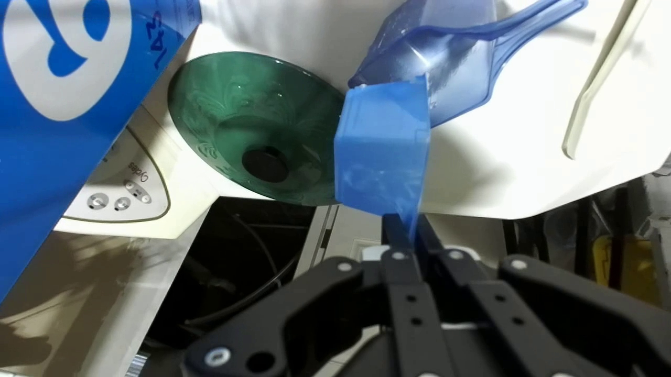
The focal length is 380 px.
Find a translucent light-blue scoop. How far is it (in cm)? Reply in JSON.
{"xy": [379, 156], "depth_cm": 15.7}
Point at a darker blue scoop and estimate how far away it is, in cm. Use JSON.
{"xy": [461, 68], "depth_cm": 22.1}
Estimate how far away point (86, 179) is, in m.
0.23
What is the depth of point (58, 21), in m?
0.17
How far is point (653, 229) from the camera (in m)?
1.45
